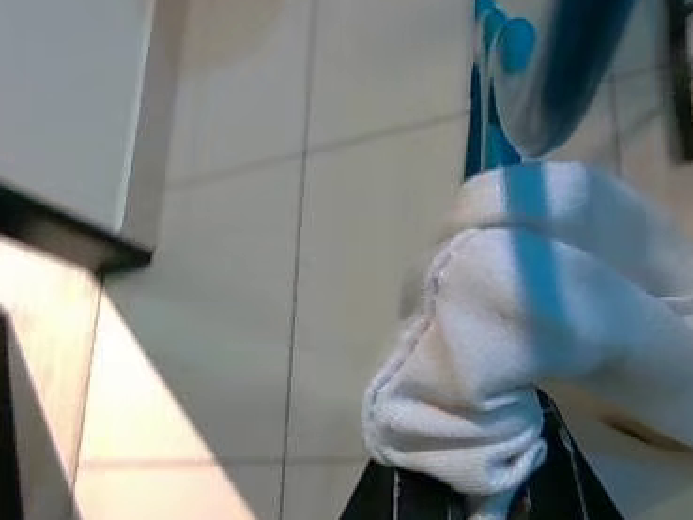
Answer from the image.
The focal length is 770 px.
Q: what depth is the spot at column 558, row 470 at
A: Roughly 7.9 centimetres from the viewpoint.
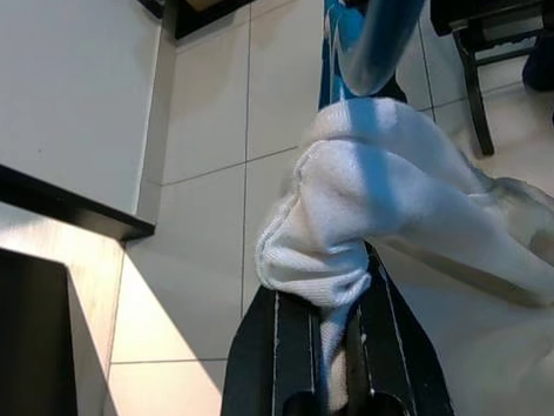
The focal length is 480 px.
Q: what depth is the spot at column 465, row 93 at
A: Roughly 100.9 centimetres from the viewpoint.
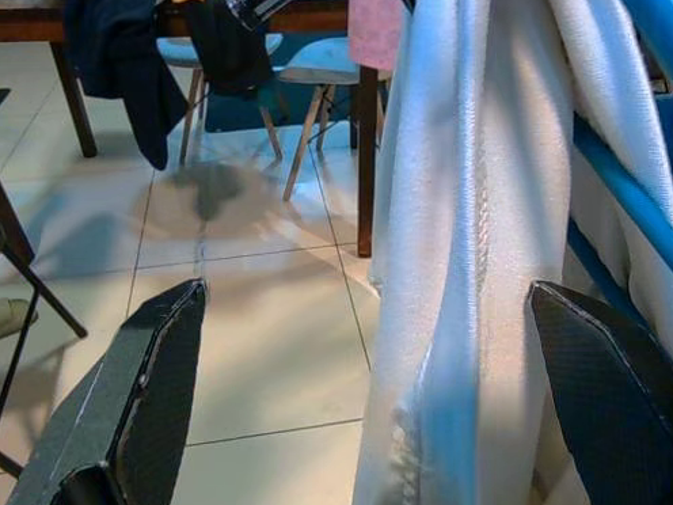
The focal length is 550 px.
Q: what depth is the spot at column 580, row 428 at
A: Roughly 9.3 centimetres from the viewpoint.
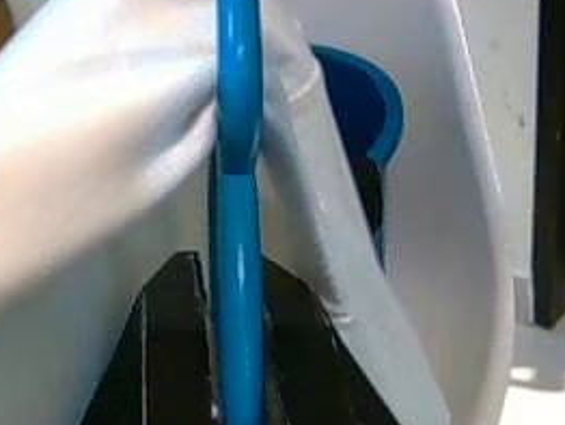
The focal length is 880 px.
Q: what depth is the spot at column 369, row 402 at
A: Roughly 7.8 centimetres from the viewpoint.
